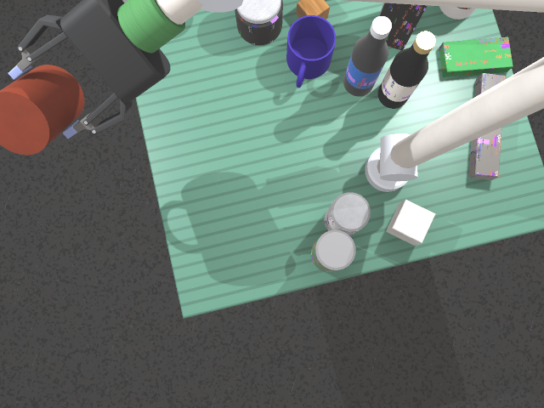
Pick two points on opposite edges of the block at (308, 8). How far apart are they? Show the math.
Physical size ≈ 6.1 cm
Endpoints: (297, 7), (329, 10)
Size in pixels = √((329 − 297)² + (10 − 7)²) = 32 px
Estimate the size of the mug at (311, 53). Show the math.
Physical size ≈ 11.4 cm
Endpoints: (311, 15), (311, 78)
Size in pixels = 78 − 15 = 63 px
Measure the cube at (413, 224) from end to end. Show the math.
Physical size ≈ 6.5 cm
Endpoints: (393, 214), (427, 231)
Size in pixels = √((427 − 393)² + (231 − 214)²) = 38 px
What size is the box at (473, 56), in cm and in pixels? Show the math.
Physical size ≈ 13.1 cm
Endpoints: (440, 59), (510, 54)
Size in pixels = √((510 − 440)² + (59 − 54)²) = 70 px
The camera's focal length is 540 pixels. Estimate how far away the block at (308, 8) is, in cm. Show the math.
Depth = focal length × physical size ÷ size in pixels = 540 × 6.1 ÷ 32 = 102.9 cm
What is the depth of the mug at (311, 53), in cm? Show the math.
Depth = focal length × physical size ÷ size in pixels = 540 × 11.4 ÷ 63 = 97.7 cm
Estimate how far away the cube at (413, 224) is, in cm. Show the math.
Depth = focal length × physical size ÷ size in pixels = 540 × 6.5 ÷ 38 = 92.4 cm
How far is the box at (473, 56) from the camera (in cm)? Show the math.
Depth = focal length × physical size ÷ size in pixels = 540 × 13.1 ÷ 70 = 101.1 cm
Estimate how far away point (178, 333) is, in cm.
163.9
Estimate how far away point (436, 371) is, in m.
1.619
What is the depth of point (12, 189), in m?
1.708
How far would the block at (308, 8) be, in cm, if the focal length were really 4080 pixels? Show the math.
Depth = focal length × physical size ÷ size in pixels = 4080 × 6.1 ÷ 32 = 777.8 cm
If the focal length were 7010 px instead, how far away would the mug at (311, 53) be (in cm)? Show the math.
Depth = focal length × physical size ÷ size in pixels = 7010 × 11.4 ÷ 63 = 1268.5 cm
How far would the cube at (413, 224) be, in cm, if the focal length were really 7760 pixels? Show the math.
Depth = focal length × physical size ÷ size in pixels = 7760 × 6.5 ÷ 38 = 1327.4 cm
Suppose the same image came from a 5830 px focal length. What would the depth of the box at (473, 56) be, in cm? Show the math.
Depth = focal length × physical size ÷ size in pixels = 5830 × 13.1 ÷ 70 = 1091.0 cm
